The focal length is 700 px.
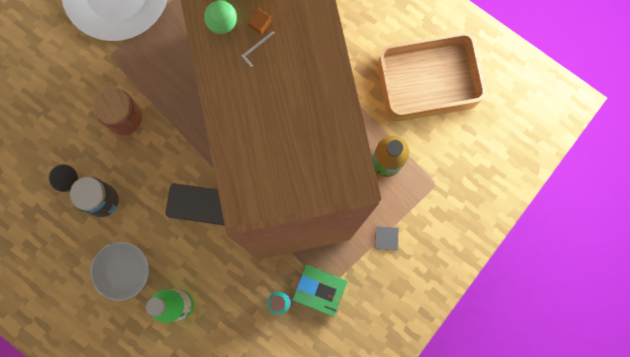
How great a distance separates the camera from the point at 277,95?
0.88m

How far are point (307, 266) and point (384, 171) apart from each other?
0.24m

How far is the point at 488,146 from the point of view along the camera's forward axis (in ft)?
4.77

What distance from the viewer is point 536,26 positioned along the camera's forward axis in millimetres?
2191

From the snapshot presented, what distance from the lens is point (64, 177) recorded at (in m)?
1.38

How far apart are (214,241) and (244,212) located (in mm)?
583

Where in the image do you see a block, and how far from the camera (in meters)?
(259, 20), 0.875 meters

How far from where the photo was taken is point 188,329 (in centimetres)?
138.4

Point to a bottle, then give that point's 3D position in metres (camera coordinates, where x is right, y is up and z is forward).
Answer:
(390, 155), at (0.142, 0.043, 1.325)

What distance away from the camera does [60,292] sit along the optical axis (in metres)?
1.39

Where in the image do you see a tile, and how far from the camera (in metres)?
[387, 238], 1.414 metres

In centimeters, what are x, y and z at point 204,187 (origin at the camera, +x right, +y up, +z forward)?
(-22.6, -1.9, 142.5)

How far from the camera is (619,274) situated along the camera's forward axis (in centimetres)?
206.8

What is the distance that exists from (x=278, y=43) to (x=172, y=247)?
658mm

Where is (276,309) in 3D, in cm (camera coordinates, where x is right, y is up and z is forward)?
(-7.0, -24.1, 127.3)

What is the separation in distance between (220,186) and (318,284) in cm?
57.0

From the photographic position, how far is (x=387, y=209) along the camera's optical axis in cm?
143.0

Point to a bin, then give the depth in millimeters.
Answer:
(431, 77), 1475 millimeters

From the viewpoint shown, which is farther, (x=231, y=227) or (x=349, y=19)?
(x=349, y=19)
